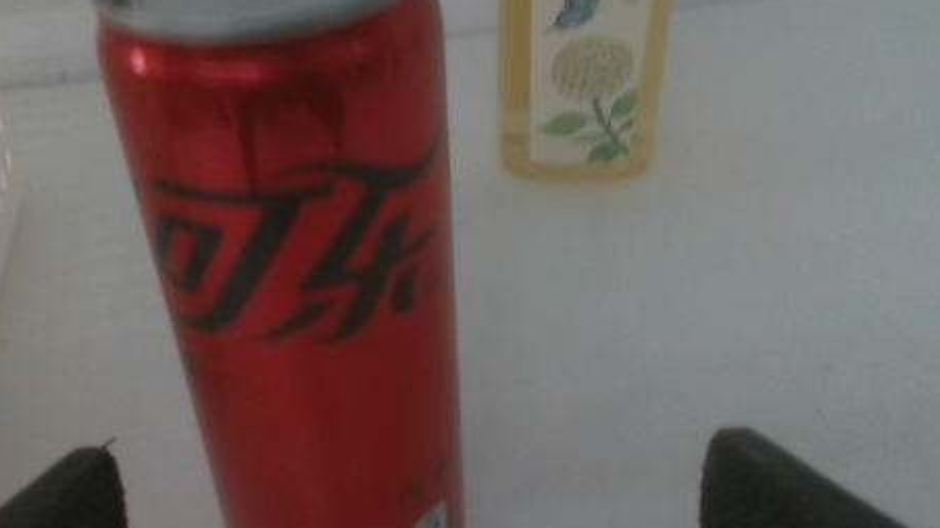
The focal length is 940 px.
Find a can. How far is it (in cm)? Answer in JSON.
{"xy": [269, 34], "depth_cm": 12.8}
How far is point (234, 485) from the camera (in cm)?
19.2
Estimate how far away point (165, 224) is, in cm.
15.1
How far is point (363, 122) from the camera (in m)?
0.139
